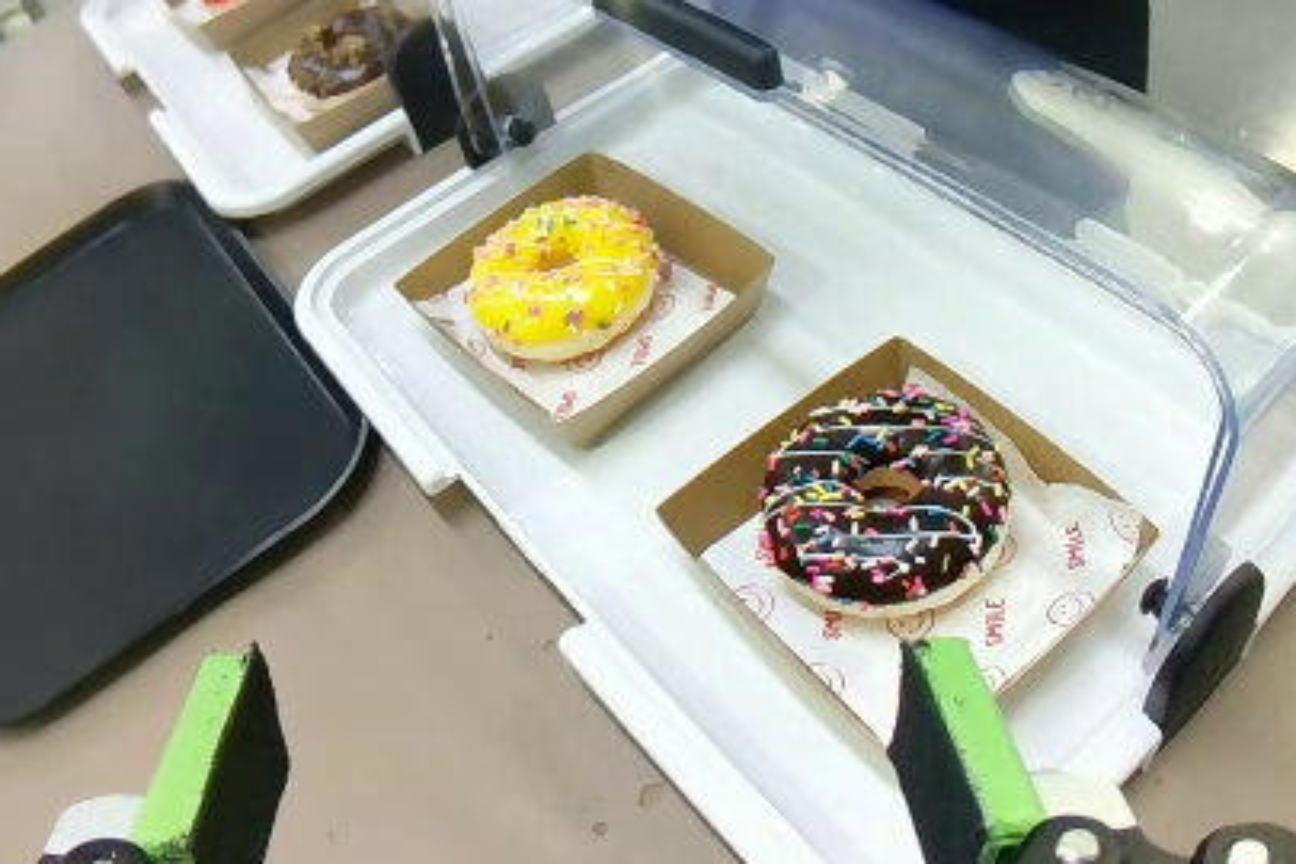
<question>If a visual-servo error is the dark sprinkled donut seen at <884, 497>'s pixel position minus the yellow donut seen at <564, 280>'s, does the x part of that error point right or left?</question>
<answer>Right</answer>
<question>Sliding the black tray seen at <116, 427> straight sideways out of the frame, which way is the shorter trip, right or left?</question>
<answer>Left</answer>
